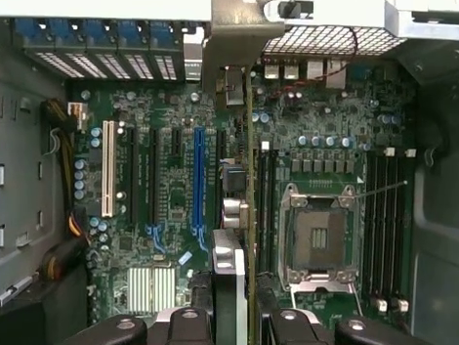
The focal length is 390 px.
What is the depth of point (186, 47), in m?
0.253
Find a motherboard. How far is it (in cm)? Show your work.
Location: (161, 148)
Edges: (75, 194), (410, 194)
Apparent span = 410 - 75 = 335 px
Real span ~ 31.4 cm
Distance = focal length * real span / apparent span = 390 * 31.4 / 335 = 36.6 cm
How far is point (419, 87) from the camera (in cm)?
36.0
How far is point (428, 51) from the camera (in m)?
0.273
